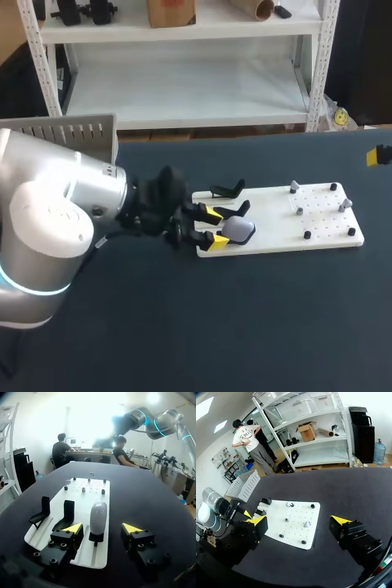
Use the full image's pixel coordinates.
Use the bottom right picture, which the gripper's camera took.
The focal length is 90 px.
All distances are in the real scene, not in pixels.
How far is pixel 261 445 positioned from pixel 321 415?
131.8cm

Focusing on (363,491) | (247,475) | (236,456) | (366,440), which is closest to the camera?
(363,491)

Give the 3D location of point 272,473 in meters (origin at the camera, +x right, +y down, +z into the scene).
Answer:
(-0.522, -0.396, 2.024)

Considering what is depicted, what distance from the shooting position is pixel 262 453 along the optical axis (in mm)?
1614

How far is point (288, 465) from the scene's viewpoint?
1.785 meters

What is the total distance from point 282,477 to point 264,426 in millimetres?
4185

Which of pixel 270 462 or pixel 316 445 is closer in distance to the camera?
pixel 316 445

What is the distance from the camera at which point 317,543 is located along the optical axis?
0.207 m

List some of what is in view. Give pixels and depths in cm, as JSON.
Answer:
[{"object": "board", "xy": [293, 524], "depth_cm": 27.3}]

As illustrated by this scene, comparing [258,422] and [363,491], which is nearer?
[363,491]

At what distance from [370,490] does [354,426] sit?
4.370 feet

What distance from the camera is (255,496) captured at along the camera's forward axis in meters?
0.488

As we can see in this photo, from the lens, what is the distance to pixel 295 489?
385mm

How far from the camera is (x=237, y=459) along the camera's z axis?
11.384ft

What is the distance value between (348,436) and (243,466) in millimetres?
2896

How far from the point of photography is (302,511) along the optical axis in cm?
29.1

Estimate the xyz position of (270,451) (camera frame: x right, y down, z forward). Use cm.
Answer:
(-77.3, -120.5, 246.6)

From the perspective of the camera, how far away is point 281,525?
0.950ft
